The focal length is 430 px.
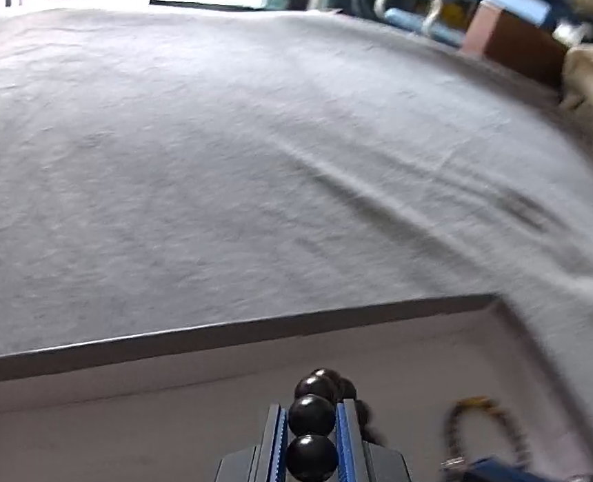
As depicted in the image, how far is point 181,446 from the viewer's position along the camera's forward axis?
0.155 metres

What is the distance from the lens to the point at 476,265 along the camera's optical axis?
31.1cm

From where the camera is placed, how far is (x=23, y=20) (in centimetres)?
52.5

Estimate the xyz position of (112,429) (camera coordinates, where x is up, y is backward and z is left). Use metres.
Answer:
(-0.074, -0.151, 0.077)

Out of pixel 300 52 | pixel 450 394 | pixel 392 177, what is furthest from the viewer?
pixel 300 52

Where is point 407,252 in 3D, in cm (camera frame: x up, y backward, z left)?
(-0.7, -30.1, -8.0)

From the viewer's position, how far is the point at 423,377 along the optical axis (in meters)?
0.215

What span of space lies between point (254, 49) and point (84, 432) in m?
0.567

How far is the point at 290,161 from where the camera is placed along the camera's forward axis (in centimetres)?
35.4

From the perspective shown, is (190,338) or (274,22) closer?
(190,338)

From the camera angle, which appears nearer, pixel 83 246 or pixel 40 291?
pixel 40 291

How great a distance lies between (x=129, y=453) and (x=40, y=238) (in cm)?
14.3

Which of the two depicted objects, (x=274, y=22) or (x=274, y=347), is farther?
(x=274, y=22)

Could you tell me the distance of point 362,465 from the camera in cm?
8.3

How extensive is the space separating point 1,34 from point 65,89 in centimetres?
29.4

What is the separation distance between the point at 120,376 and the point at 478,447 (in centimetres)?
18.0

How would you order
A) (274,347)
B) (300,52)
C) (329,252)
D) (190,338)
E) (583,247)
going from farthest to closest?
1. (300,52)
2. (583,247)
3. (329,252)
4. (274,347)
5. (190,338)

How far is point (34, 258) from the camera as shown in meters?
0.208

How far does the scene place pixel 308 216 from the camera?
302 mm

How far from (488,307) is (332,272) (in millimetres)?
101

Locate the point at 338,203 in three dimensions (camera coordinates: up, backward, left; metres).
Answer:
(0.029, -0.325, -0.032)

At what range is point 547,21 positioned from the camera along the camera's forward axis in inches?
41.35

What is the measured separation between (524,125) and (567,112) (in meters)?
0.352
